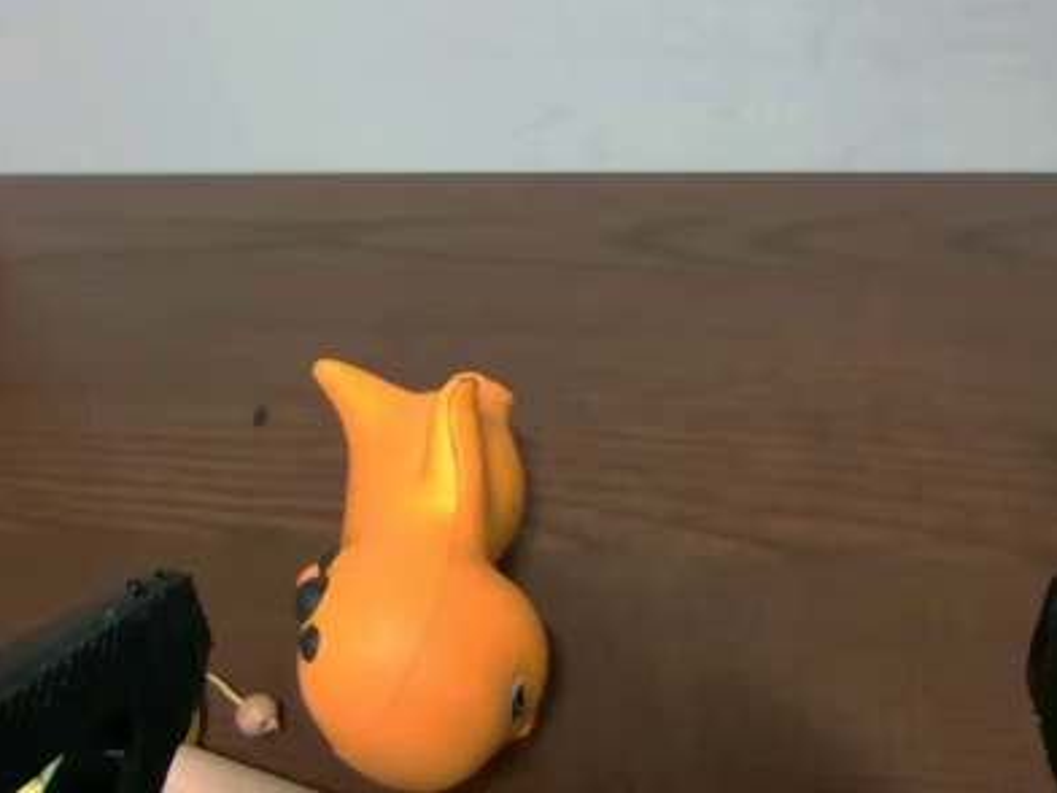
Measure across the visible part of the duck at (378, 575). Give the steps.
Actual span ≈ 5.6 cm
Edges: (300, 575), (505, 575)
Span in pixels = 505 − 300 = 205 px
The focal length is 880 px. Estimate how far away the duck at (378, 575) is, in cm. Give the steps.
Distance from the camera = focal length × actual span ÷ span in pixels = 880 × 5.6 ÷ 205 = 24.0 cm
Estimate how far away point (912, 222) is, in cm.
53.2
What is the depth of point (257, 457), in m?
0.37
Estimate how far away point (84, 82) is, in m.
0.60
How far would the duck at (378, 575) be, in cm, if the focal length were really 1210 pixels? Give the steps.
Distance from the camera = focal length × actual span ÷ span in pixels = 1210 × 5.6 ÷ 205 = 33.1 cm
